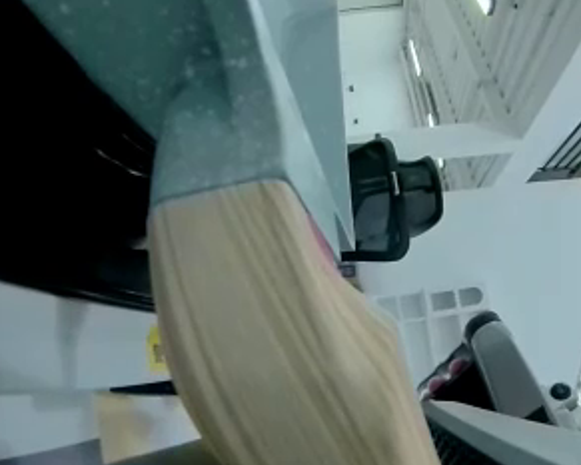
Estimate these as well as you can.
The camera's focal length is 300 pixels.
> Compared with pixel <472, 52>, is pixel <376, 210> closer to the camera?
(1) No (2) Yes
(2)
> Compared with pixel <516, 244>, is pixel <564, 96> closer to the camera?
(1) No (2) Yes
(2)
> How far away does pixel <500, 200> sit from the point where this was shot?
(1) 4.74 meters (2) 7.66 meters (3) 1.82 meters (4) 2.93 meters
(4)
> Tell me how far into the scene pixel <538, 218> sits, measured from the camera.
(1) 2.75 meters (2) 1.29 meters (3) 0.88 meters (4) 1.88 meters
(1)
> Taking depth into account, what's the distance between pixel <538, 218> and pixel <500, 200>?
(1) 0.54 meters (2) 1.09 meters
(1)
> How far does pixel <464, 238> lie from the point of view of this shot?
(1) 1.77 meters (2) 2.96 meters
(2)
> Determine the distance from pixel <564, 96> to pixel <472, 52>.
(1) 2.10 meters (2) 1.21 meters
(1)
